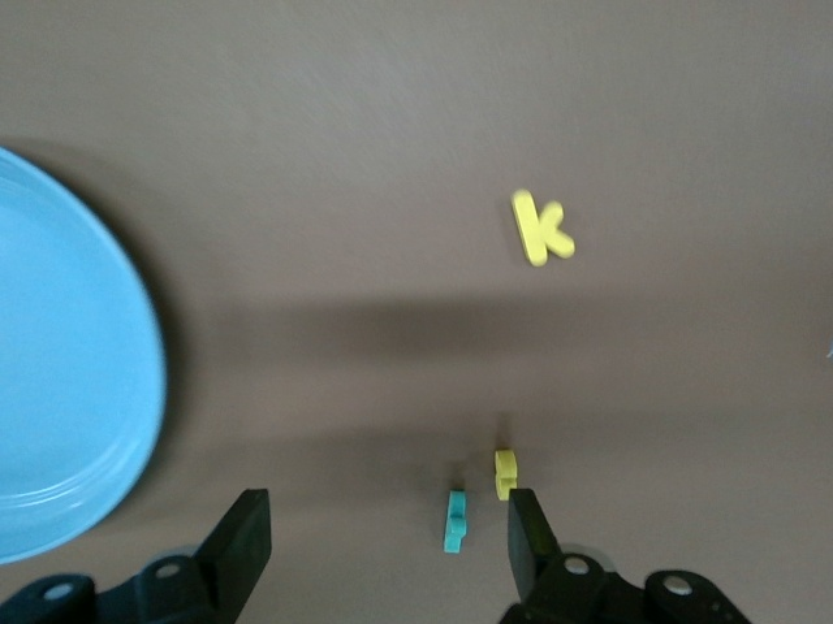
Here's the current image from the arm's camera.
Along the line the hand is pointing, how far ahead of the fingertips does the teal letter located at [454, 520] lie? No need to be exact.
9 cm

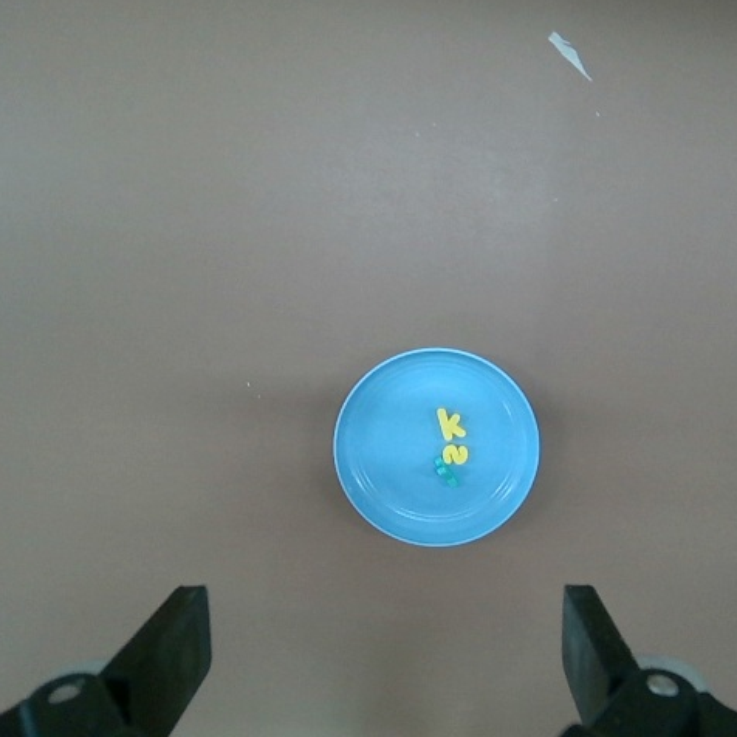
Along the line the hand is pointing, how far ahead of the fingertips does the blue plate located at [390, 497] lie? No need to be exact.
43 cm

